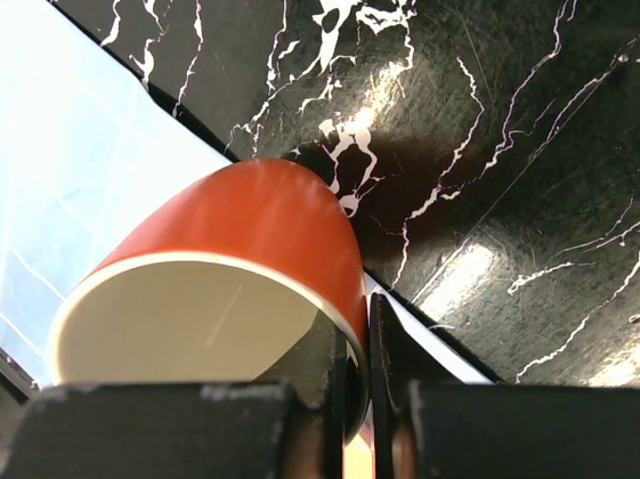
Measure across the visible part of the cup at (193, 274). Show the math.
True span ≈ 6.7 cm
Opposite edges: (100, 264), (364, 293)
Span in pixels = √((364 − 100)² + (293 − 264)²) = 266 px
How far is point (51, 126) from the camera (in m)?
0.267
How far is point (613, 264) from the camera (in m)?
0.162
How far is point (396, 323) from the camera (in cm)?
11.3
